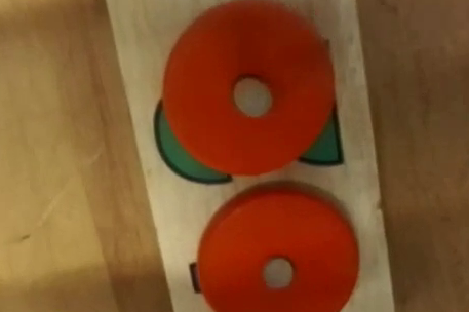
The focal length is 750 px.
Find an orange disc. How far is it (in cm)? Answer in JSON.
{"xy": [247, 41], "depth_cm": 15.6}
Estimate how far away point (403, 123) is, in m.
0.183
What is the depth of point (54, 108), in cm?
18.5
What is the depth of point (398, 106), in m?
0.182
